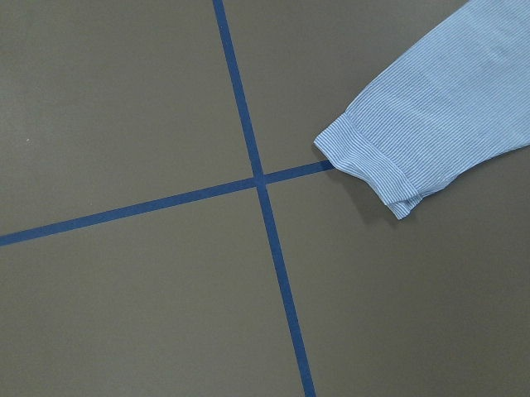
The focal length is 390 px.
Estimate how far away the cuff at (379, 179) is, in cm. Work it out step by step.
Real size ≈ 11.4 cm
Edges: (328, 127), (410, 211)
Size in the image = √((410 - 328)² + (211 - 127)²) = 117 px
Distance = focal length · real size / size in the image = 390 · 11.4 / 117 = 38.0 cm
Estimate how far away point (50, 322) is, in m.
0.373
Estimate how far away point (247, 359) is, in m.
0.368
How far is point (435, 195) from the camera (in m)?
0.380
